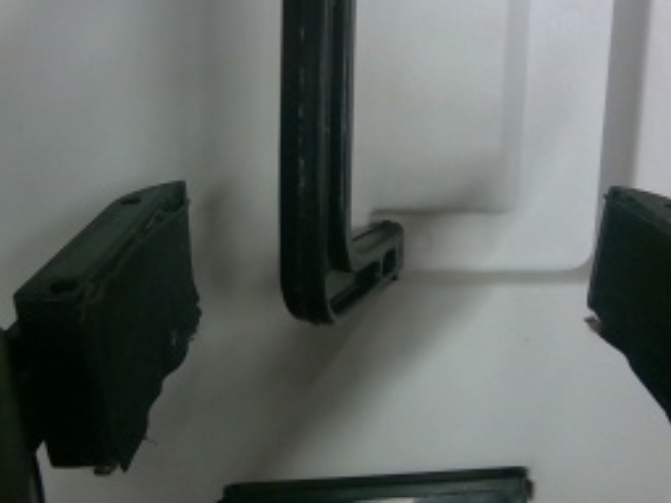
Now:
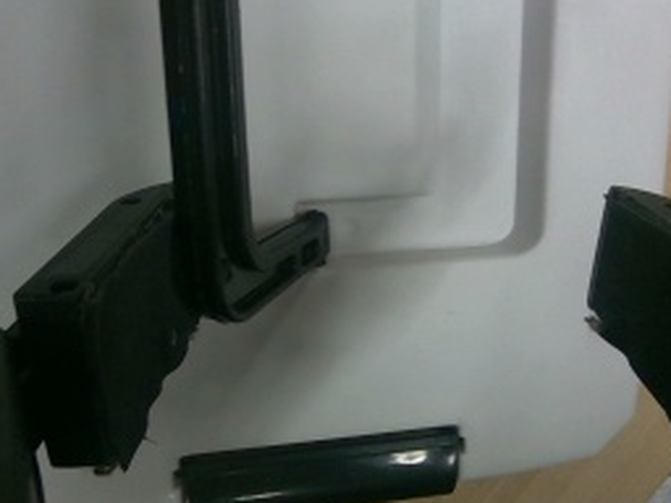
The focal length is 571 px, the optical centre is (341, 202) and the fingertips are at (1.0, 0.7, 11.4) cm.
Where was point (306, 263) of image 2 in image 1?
[385, 273]
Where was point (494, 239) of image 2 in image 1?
[574, 264]
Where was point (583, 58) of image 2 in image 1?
out of view
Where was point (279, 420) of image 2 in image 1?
[336, 448]
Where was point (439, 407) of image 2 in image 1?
[507, 444]
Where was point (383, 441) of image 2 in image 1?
[447, 480]
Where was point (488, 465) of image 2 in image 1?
out of view
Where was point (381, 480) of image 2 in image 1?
out of view
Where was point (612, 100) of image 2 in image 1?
out of view
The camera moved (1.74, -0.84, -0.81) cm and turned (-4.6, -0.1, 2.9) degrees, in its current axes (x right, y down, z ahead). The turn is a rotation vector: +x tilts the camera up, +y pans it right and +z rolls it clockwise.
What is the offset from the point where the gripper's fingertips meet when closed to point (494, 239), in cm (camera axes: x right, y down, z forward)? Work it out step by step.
Same point in image 1: (574, 264)
Lens distortion: small
With the camera's turn undone = (574, 264) rotated by (4.6, 0.1, -2.9) degrees = (576, 206)
Disparity in x = 576 − 494 = 82 px
Pixels from centre = 576 − 341 = 235 px
Depth = (focal length × move right − pixels from centre × move ahead) ÷ disparity = (571 × 1.74 − 235 × (-0.81)) ÷ 82 = (993.54 − (-190.35)) ÷ 82 = 1183.89 ÷ 82 = 14.4 cm
Right of the camera = (x − centre x) × depth ÷ focal length = (494 − 341) × 14.4 ÷ 571 = 3.9 cm
Down from the camera = (y − centre y) × depth ÷ focal length = (239 − 202) × 14.4 ÷ 571 = 0.9 cm
From the fingertips = (right, down, depth) − fingertips = (3.9, 0.9, 14.4) − (1.0, 0.7, 11.4) = (2.9, 0.2, 3.0) cm
Between the fingers? no
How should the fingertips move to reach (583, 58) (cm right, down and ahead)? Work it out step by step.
Same point in image 1: out of view, so can't triangulate
Depth by eye ≈ 13.6 cm
Right of the camera = (x − centre x) × depth ÷ focal length = (583 − 341) × 13.6 ÷ 571 = 5.8 cm
Down from the camera = (y − centre y) × depth ÷ focal length = (58 − 202) × 13.6 ÷ 571 = -3.4 cm
From the fingertips = (right, down, depth) − fingertips = (5.8, -3.4, 13.6) − (1.0, 0.7, 11.4) = (4.8, -4.1, 2.2) cm
Between the fingers? no
